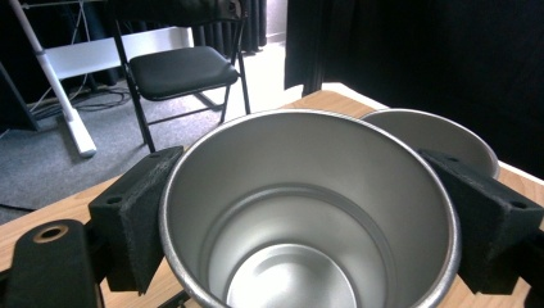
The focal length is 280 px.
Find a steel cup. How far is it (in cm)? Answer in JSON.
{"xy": [308, 212], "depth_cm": 11.3}
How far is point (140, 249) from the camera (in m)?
0.069
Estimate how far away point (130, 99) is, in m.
1.754
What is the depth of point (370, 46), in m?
1.270
